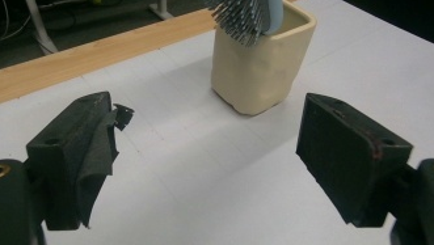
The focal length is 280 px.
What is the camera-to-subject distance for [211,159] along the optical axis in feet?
0.972

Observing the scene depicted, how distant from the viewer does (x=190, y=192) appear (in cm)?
26.7

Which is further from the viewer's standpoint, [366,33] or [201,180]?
[366,33]

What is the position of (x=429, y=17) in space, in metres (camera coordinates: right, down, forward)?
(0.438, -0.218, 0.634)

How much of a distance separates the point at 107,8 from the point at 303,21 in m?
1.846

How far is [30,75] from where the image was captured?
375 mm

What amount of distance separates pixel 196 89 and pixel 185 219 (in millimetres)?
176

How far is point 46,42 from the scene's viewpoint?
1.412 m

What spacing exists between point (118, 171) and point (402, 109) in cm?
36.2

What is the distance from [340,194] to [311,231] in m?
0.187

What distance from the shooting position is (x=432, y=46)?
1.673ft

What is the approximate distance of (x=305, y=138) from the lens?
0.361 ft

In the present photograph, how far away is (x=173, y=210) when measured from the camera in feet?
0.826

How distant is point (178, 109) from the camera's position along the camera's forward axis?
34.0cm

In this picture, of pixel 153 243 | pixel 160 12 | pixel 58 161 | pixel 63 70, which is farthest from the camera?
pixel 160 12

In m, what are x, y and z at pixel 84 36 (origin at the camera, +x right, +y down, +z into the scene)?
(-0.763, -0.498, 1.576)

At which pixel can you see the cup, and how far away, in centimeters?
[262,62], 28.1 centimeters
